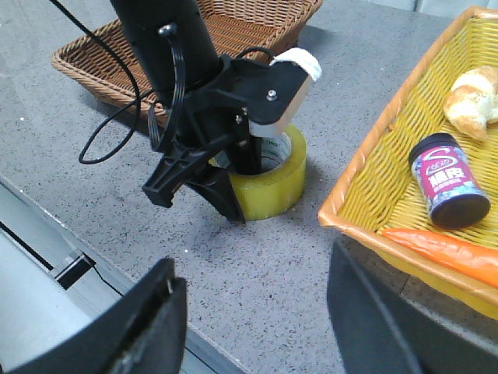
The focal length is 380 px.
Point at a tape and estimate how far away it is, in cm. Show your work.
Pixel: (267, 194)
Endpoints: (236, 194), (305, 158)
Span in pixels = sqrt((305 - 236)**2 + (194 - 158)**2) = 78 px
True span ~ 7.5 cm
Depth = focal length * true span / span in pixels = 380 * 7.5 / 78 = 36.5 cm
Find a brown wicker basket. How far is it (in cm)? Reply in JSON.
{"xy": [270, 23], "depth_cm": 63.4}
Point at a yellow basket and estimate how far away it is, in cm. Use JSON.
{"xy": [376, 196], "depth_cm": 34.6}
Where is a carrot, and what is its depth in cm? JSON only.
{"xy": [476, 261], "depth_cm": 29.1}
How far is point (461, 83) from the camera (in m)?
0.423
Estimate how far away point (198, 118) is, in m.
0.284
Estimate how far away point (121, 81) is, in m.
0.556
